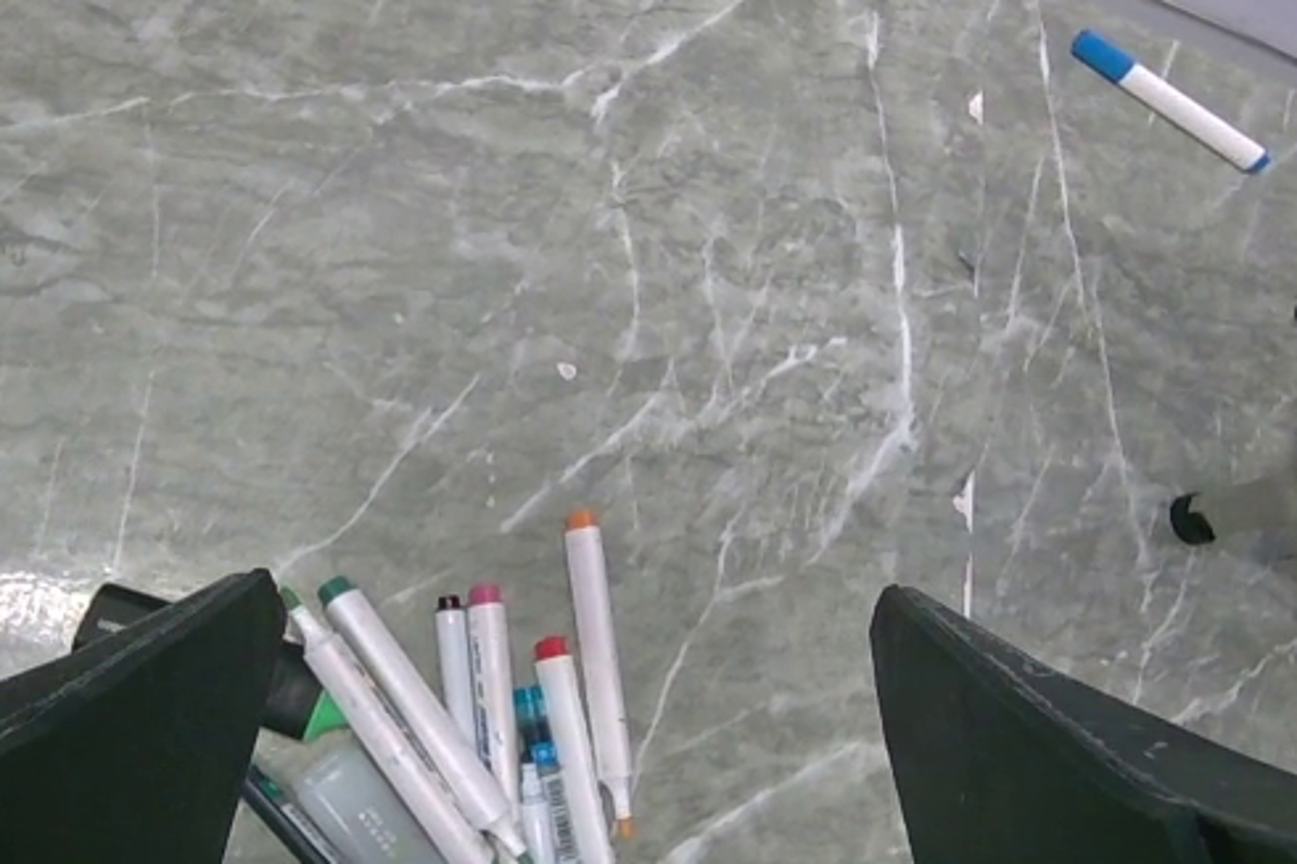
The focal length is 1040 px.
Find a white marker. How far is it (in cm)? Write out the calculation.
Pixel: (585, 556)
Opposite edges: (579, 510), (624, 835)
Span in the image = √((624 - 579)² + (835 - 510)²) = 328 px
True span ≈ 11.1 cm
Distance from the camera = focal length · true span / span in the image = 1040 · 11.1 / 328 = 35.2 cm
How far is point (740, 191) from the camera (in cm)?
43.3
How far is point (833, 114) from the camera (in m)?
0.46
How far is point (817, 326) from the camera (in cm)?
42.9
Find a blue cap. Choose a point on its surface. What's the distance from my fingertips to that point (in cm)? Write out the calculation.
Where the fingertips would meet: pixel (573, 605), depth ≈ 14.9 cm
Blue cap: pixel (1089, 46), depth ≈ 51.7 cm
Ahead = object depth - fingertip depth = 51.7 - 14.9 = 36.8 cm
Right of the fingertips ≈ 24.5 cm
Down from the fingertips ≈ -23.7 cm
Straight-line distance = √(ahead² + right² + down²) = √(36.8² + 24.5² + (-23.7)²) = 50.2 cm
